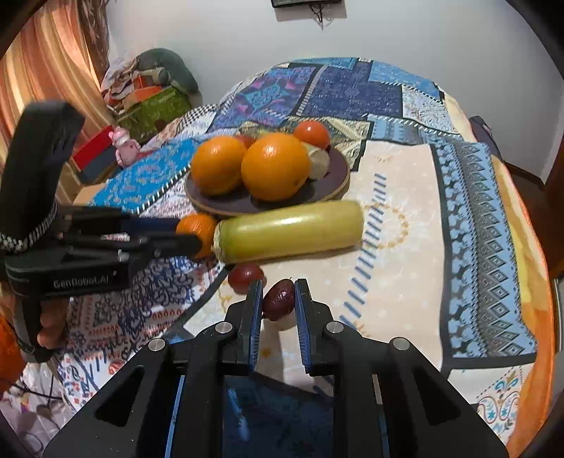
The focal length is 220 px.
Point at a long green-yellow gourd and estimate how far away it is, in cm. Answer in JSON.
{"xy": [310, 228], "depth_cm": 15.2}
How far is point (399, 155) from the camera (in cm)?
21.2
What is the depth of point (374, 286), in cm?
13.6
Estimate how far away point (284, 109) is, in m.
0.40
